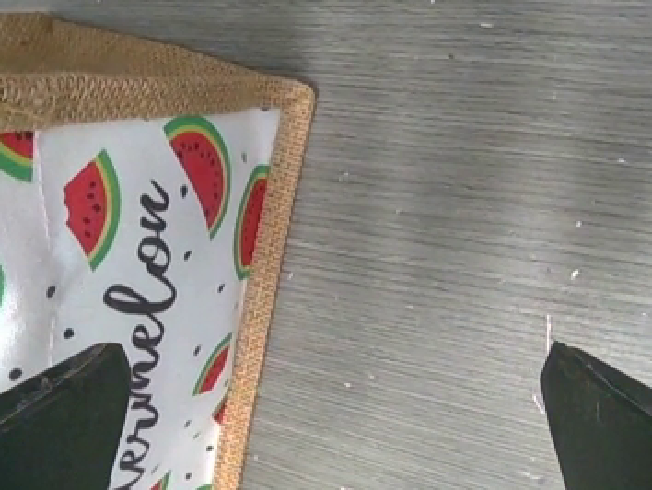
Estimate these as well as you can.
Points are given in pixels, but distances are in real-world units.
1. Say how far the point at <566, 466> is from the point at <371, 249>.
Around 15.6 cm, point to point.
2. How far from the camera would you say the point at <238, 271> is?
I'd estimate 28.7 cm.
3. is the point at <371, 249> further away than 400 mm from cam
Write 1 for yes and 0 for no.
0
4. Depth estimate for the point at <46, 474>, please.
Close to 10.9 cm.
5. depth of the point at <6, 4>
34.5 cm from the camera.
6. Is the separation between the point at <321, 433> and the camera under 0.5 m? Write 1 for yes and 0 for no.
1
